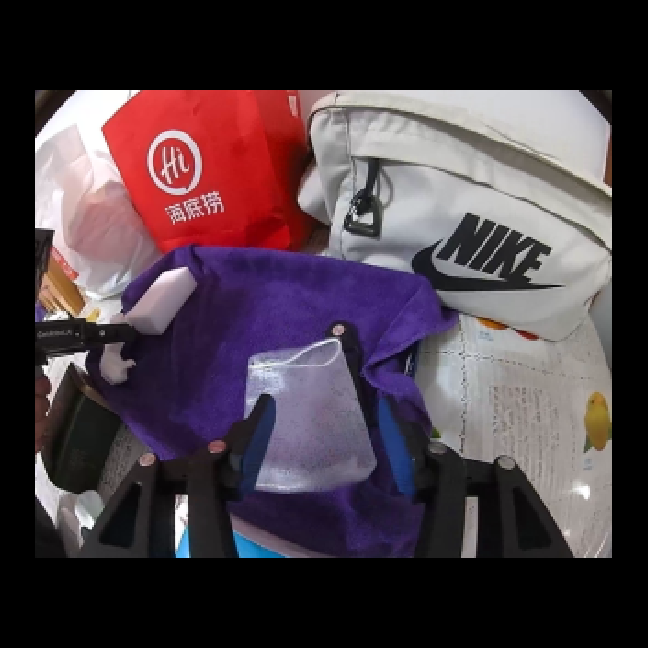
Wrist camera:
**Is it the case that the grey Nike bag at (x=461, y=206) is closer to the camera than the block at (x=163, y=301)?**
yes

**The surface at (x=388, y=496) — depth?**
approx. 3.9 in

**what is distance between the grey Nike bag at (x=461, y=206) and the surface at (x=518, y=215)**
approx. 1.9 in

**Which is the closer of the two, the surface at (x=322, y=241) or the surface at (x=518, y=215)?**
the surface at (x=518, y=215)

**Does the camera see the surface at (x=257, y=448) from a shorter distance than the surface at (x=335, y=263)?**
yes

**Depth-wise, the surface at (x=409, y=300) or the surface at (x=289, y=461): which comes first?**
the surface at (x=289, y=461)

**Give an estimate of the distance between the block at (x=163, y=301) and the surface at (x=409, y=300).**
approx. 9.3 in

